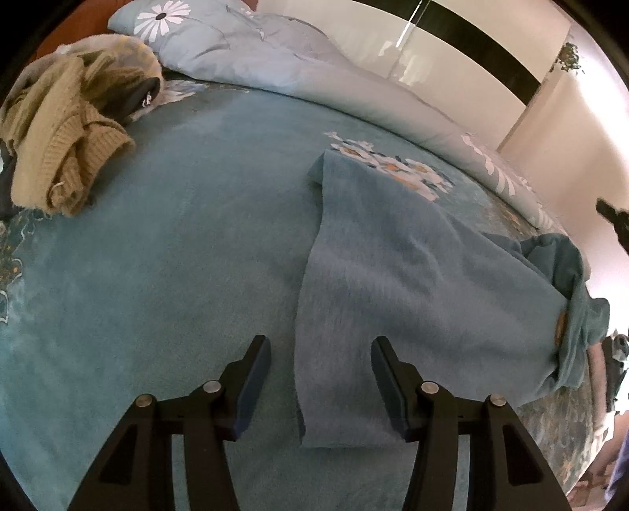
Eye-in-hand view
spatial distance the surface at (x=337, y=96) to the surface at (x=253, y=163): 31.8 centimeters.
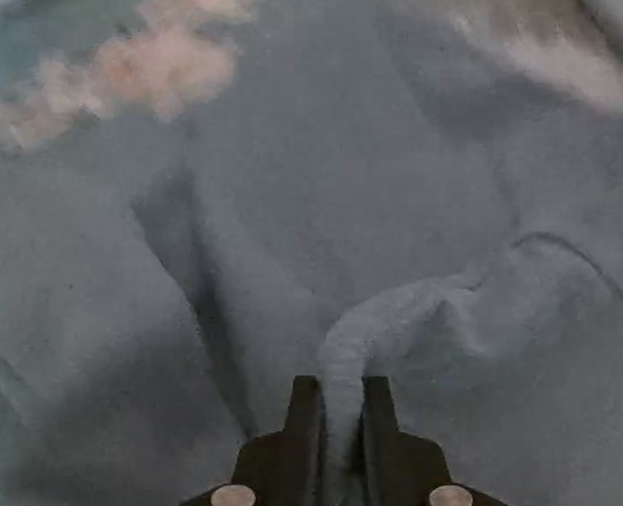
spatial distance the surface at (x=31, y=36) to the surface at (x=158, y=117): 20.0 centimeters.
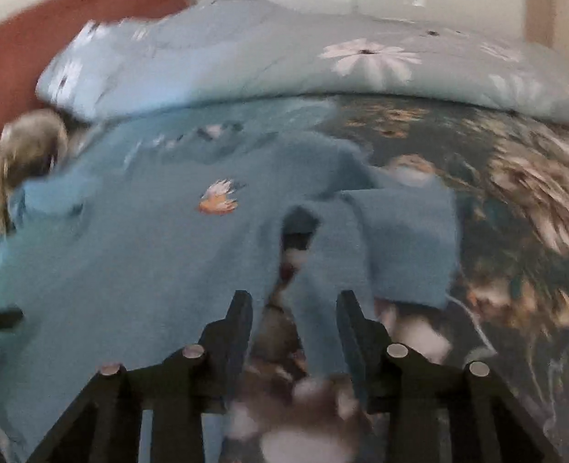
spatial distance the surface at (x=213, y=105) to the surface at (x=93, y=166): 27.8 centimeters.
